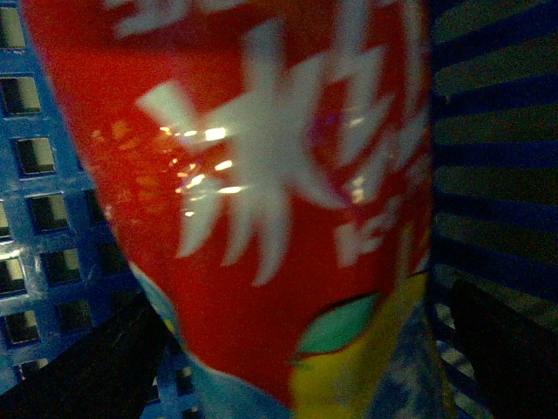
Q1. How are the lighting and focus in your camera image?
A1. Dim and blurry, with some glare

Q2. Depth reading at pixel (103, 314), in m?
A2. 0.094

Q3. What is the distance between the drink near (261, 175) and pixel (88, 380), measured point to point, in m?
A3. 0.051

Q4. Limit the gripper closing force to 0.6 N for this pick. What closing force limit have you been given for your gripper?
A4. 0.6 N

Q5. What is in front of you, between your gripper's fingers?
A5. A package with large white characters

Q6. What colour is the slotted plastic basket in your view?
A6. The slotted plastic basket is blue.

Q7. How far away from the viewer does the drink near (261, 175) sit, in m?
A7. 0.063

